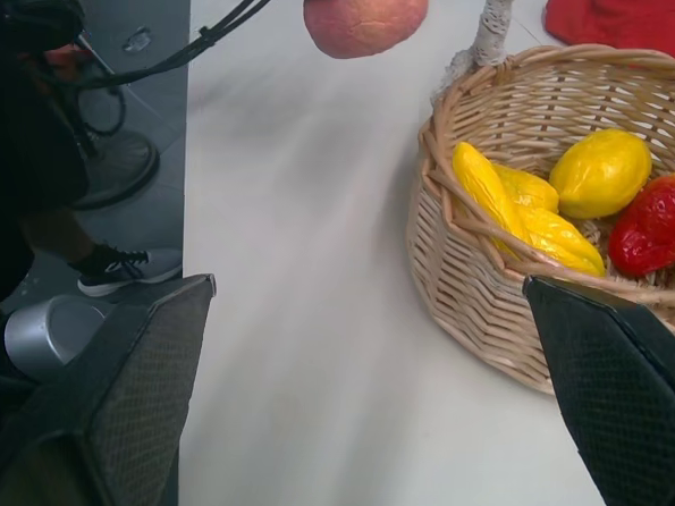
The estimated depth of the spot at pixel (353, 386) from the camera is 0.259 meters.
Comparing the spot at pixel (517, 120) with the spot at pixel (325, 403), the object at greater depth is the spot at pixel (517, 120).
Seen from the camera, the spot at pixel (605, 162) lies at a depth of 0.284 meters.
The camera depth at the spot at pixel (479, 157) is 0.241 meters.
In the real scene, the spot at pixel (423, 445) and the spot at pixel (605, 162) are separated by 0.209 meters, point to point.
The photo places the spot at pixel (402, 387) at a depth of 0.256 meters.
